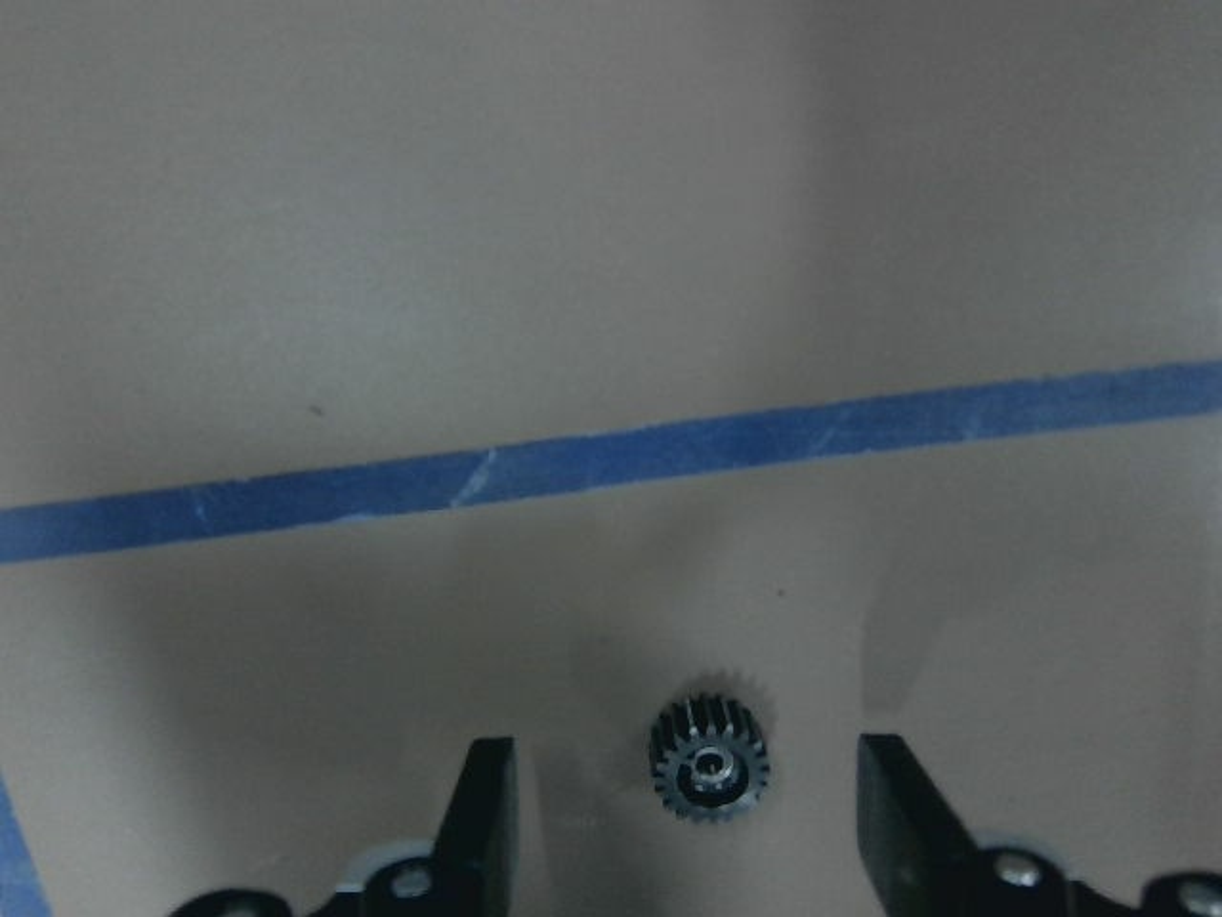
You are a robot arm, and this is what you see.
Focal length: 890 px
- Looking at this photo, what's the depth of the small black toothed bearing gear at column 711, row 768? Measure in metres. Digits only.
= 0.166
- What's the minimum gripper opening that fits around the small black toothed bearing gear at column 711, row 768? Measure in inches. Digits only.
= 0.8
